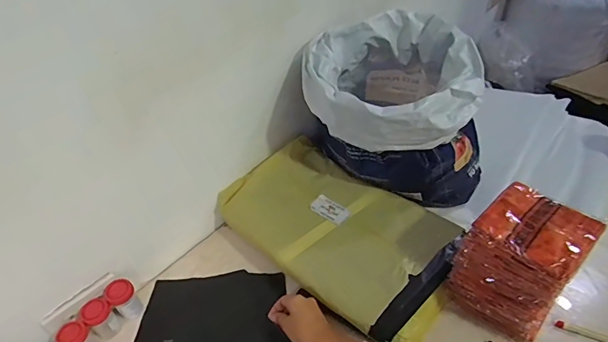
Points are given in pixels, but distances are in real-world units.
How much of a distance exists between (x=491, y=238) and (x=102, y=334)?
62.8 cm

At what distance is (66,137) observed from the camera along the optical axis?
2.158ft

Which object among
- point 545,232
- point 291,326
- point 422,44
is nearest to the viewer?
point 545,232

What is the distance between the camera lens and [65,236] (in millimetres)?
669

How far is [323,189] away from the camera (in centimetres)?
78.3

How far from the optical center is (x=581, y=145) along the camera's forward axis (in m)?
0.864

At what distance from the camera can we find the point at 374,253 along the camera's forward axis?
66.6 centimetres

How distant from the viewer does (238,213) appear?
771 mm

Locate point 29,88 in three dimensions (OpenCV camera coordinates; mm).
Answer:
(-429, -128, 626)

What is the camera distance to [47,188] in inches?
25.75

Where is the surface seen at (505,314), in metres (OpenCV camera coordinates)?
(0.296, 0.211, 0.578)

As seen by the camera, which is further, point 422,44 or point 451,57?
point 422,44

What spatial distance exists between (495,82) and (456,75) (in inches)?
34.50

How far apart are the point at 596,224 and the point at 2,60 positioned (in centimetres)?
87.6

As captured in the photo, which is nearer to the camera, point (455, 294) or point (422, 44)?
point (455, 294)

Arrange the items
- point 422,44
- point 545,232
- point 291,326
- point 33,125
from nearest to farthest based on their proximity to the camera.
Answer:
point 545,232 → point 291,326 → point 33,125 → point 422,44

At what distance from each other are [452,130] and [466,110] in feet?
0.120

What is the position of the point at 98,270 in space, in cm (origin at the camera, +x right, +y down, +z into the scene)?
(-35.9, 17.5, 69.2)

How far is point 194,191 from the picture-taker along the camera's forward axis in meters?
0.764

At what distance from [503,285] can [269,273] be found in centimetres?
38.3

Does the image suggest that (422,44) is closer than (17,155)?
No

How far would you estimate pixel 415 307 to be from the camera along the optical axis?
592 mm

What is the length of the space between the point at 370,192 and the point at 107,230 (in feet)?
1.575
